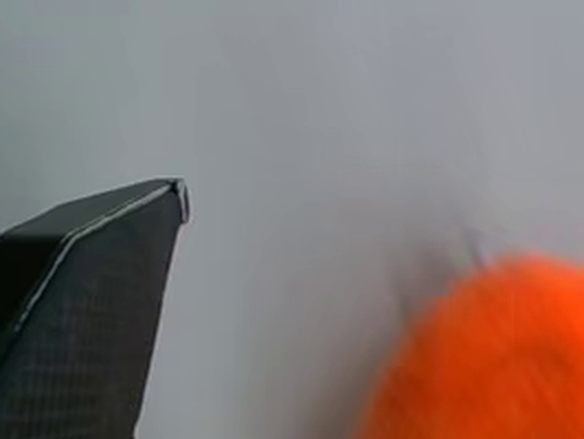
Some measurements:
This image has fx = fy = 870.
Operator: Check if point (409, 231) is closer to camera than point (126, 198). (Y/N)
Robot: N.
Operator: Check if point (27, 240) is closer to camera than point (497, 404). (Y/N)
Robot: Y.
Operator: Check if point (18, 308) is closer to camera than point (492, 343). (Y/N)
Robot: Y.
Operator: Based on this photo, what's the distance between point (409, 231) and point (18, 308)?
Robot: 112 mm.
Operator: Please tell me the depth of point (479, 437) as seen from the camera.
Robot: 127 mm.
